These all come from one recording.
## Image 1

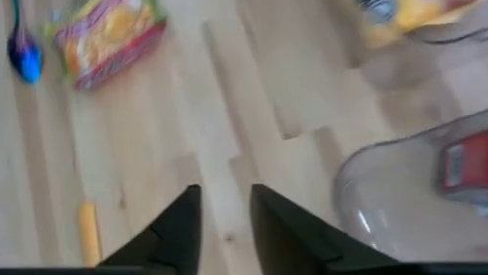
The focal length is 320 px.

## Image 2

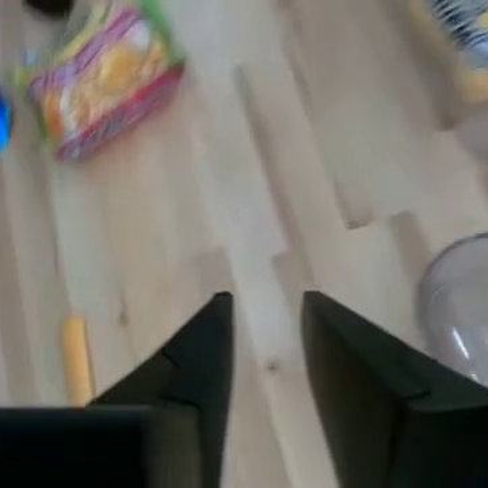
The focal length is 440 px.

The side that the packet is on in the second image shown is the left.
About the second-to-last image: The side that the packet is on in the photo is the left.
